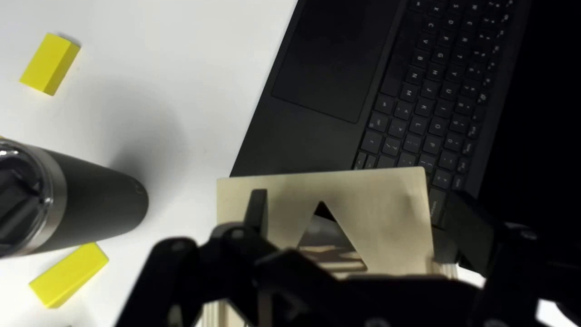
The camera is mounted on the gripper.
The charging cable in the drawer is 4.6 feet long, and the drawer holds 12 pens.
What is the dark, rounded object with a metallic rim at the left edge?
It is a tumbler lying or seen at an angle on the white surface.

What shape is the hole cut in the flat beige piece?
The hole is a triangle.

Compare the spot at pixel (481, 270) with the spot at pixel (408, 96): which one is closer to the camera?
The nearer one is the spot at pixel (481, 270).

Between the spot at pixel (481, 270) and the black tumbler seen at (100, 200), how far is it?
About 24.1 centimeters apart.

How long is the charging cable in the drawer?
4.6 feet

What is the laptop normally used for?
It is normally used for computing tasks such as typing, browsing and running programs.

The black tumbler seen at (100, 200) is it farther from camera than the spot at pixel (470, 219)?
yes

